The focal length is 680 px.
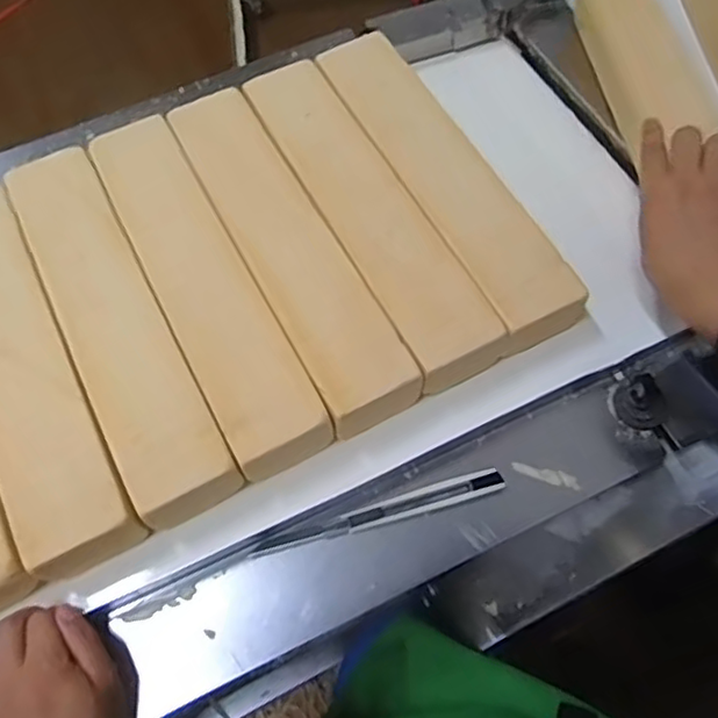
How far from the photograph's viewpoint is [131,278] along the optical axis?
0.570 metres

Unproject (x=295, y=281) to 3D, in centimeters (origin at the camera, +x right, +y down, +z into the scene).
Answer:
(-5.3, -6.4, 56.9)

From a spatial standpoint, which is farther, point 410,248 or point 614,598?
point 614,598

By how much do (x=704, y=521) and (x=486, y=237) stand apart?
11.99 inches

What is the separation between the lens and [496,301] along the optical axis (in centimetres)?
55.6

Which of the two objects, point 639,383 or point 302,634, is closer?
point 302,634

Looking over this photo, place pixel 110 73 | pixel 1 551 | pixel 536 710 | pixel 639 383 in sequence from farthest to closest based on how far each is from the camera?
pixel 110 73 > pixel 536 710 > pixel 639 383 > pixel 1 551

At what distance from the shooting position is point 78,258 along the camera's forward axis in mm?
578

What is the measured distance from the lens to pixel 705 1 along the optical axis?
2.572ft

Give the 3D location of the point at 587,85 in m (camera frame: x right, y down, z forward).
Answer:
(0.251, -0.301, 0.753)

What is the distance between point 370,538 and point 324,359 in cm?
14.1

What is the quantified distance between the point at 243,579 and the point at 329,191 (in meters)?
0.334

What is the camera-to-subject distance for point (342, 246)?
0.583 meters

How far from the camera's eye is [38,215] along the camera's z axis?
0.597 m

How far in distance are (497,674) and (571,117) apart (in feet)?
1.880

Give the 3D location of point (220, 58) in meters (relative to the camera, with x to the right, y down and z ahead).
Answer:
(-0.466, -1.008, 2.298)

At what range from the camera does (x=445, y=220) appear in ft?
1.943

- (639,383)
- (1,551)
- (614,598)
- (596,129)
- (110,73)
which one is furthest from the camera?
(110,73)

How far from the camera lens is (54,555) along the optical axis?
0.474 m

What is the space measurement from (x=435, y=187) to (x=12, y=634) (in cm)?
47.1

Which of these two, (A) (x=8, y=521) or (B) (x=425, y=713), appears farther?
(B) (x=425, y=713)

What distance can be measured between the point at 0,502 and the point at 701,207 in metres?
0.559

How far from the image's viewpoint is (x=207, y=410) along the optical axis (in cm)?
51.7
